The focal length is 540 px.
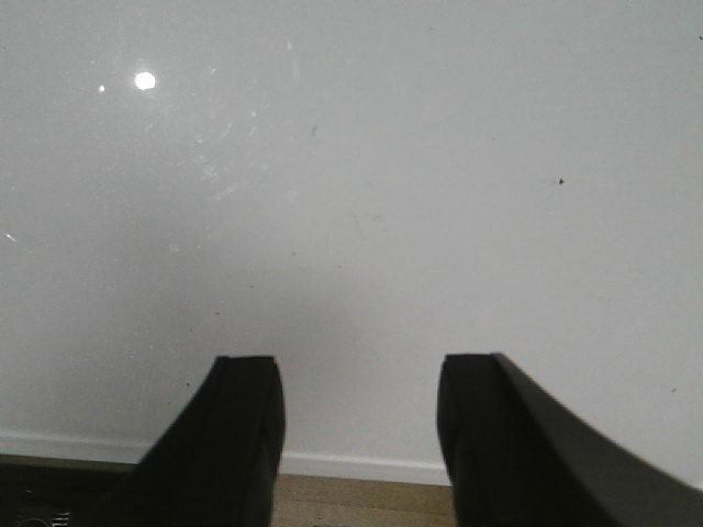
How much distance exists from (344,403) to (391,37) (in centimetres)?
22.0

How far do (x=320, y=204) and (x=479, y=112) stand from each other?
0.117 m

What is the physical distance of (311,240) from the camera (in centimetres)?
29.3

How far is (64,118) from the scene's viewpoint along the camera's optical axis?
29.1 cm

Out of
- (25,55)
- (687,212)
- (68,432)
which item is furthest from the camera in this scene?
(687,212)

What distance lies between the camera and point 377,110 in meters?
0.321

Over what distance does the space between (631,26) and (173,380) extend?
0.364 m

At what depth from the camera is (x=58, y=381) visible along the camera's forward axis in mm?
256

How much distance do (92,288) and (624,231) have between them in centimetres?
29.7

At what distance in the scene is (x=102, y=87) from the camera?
29.9 cm

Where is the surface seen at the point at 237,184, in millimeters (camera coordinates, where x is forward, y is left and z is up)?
(295, 60, 36)

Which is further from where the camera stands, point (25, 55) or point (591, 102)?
point (591, 102)

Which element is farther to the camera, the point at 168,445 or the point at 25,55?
the point at 25,55

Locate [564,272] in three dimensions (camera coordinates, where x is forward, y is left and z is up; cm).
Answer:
(31.1, -12.4, -1.2)

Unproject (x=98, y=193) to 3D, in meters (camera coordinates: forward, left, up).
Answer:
(0.283, 0.130, 0.030)

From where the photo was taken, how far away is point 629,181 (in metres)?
0.334

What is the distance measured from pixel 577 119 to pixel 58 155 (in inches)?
11.86

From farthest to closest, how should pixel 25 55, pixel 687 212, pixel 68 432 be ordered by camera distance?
pixel 687 212, pixel 25 55, pixel 68 432

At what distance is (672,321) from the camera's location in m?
0.313

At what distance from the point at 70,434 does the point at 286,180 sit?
16.2 cm

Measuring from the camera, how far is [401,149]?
31.6cm

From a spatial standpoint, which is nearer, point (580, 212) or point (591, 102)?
point (580, 212)

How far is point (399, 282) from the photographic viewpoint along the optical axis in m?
0.294
